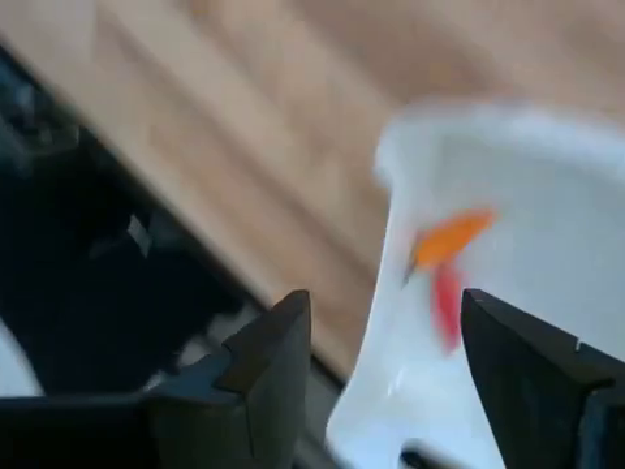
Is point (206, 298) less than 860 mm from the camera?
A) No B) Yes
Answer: B)
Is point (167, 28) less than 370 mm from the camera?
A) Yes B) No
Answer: A)
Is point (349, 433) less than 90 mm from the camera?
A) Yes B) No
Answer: B)
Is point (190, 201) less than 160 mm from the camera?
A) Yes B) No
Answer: B)
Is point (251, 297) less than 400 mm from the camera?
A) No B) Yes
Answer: B)
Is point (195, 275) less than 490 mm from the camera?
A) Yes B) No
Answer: A)
